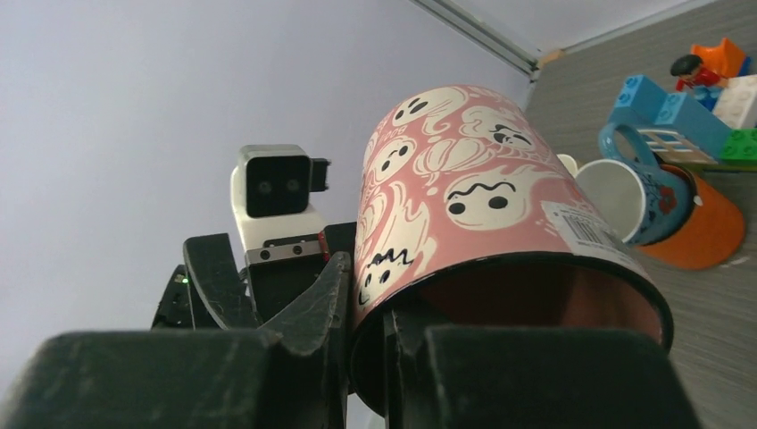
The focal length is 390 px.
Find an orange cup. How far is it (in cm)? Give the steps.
Pixel: (705, 241)
Edge pixels: (682, 268), (708, 184)
Apparent size = √((708 - 682)² + (268 - 184)²) = 88 px
Actual size ≈ 8.7 cm
Depth = focal length · actual size / apparent size = 390 · 8.7 / 88 = 38.6 cm
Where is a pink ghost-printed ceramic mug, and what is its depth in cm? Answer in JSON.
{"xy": [485, 234], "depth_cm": 9.1}
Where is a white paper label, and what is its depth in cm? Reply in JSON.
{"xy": [585, 231], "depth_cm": 9.2}
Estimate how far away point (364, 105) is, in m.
0.76
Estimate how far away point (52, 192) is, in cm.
62.7
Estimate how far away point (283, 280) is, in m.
0.23
